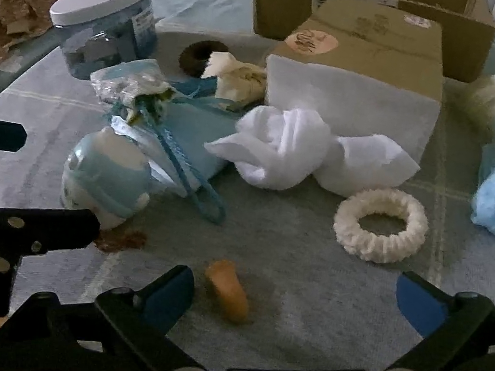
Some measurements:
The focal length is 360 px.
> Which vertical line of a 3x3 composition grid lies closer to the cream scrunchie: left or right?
Right.
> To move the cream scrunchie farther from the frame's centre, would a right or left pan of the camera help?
Left.
